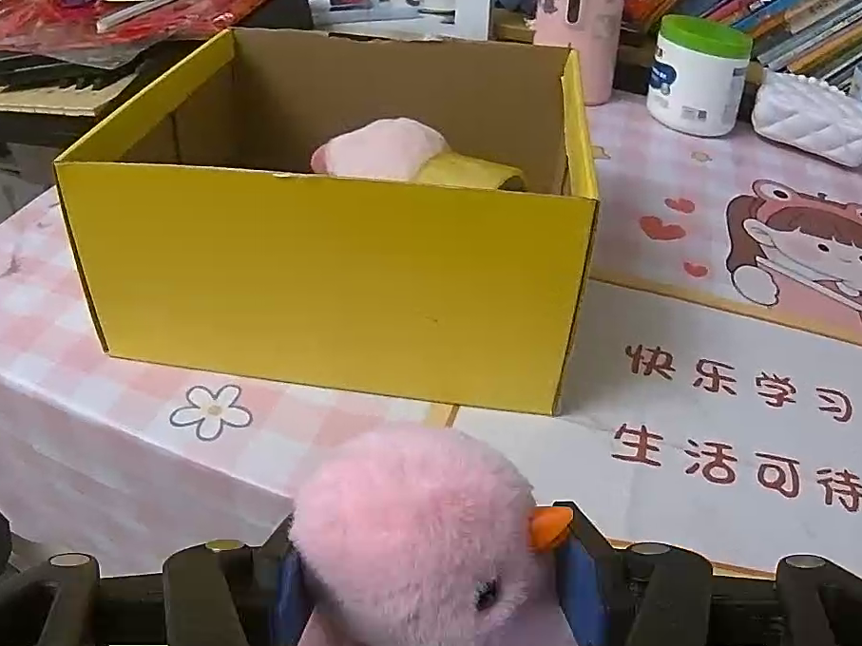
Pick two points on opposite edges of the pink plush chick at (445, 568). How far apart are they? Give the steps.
Physical size ≈ 3.9 cm
Edge pixels: (310, 575), (552, 563)
Apparent size = √((552 - 310)² + (575 - 563)²) = 242 px
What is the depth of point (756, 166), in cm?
58.6
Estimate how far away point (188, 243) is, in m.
0.30
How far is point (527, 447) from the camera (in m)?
0.33
